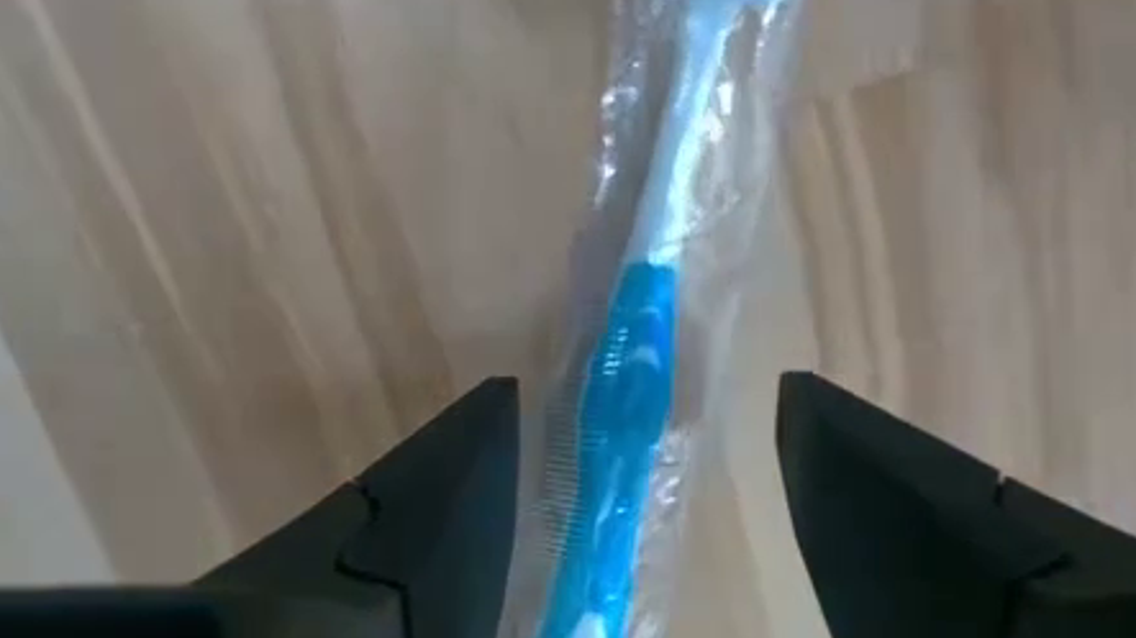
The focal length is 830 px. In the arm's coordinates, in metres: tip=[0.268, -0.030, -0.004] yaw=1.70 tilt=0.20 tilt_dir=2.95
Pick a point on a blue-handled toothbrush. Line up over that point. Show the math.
Blue-handled toothbrush: at (632, 352)
Going straight down, the gripper lands at: (662, 400)
Error right in the picture ≈ -0.004 m
Error up in the picture ≈ 0.007 m
Picture right, in the arm's axes = (cos(yaw), sin(yaw)) = (cos(1.70), sin(1.70)) = (-0.129, 0.992)
Picture up, in the arm's axes = (-sin(yaw), cos(yaw)) = (-0.992, -0.129)
Move = error right * picture right + error up * picture up = -0.004 * (-0.129, 0.992) + 0.007 * (-0.992, -0.129) = (-0.006, -0.005) m
New position = tip + move = (0.268, -0.030) + (-0.006, -0.005) = (0.262, -0.035) m
Length of the move = sqrt((-0.006)^2 + (-0.005)^2) = 0.008 m
Lined up already (within 0.02 m)? 0.008 < 0.02, so yes
